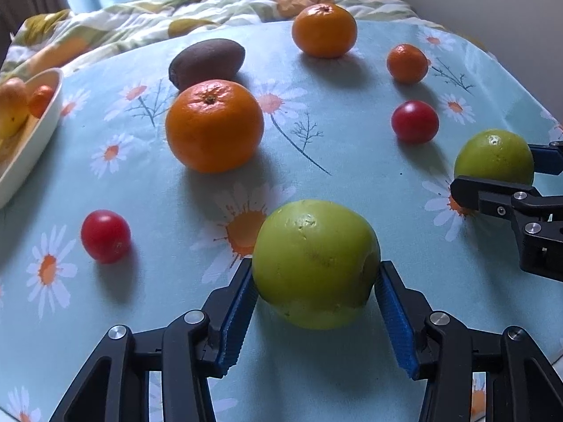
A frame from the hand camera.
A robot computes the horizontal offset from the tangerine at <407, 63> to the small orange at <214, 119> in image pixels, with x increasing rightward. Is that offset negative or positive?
Negative

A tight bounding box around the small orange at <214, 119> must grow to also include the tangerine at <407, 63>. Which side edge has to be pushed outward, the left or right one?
Right

